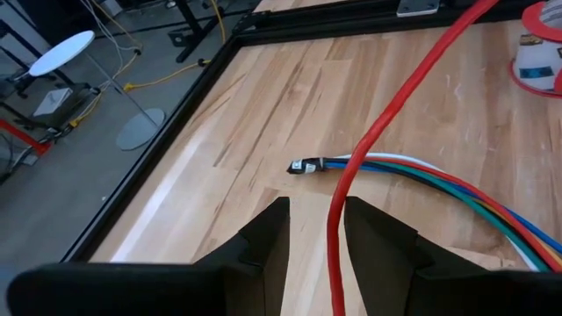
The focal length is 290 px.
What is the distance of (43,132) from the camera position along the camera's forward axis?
263.2 cm

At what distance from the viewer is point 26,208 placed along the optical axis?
2036 mm

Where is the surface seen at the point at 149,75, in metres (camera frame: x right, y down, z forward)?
(-1.288, -0.825, 2.720)

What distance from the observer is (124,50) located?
11.052ft

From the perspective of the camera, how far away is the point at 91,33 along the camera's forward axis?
160.7cm

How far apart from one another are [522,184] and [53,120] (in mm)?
3317

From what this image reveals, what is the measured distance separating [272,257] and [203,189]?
0.29m

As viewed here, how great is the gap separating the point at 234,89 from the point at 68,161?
7.989 ft

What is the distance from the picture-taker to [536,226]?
20.7 centimetres

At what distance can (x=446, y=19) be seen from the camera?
1.209ft

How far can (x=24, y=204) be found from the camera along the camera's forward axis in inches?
82.20

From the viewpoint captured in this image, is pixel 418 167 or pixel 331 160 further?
pixel 331 160

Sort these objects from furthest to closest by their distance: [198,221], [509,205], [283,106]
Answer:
1. [283,106]
2. [198,221]
3. [509,205]

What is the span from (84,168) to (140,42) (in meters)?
1.96

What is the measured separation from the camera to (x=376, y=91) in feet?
1.14

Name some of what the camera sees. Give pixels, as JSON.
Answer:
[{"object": "red cord", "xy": [391, 111]}]

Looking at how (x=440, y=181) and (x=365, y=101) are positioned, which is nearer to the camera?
(x=440, y=181)

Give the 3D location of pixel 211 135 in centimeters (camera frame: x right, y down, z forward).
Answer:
(-10.3, -3.6, 40.4)
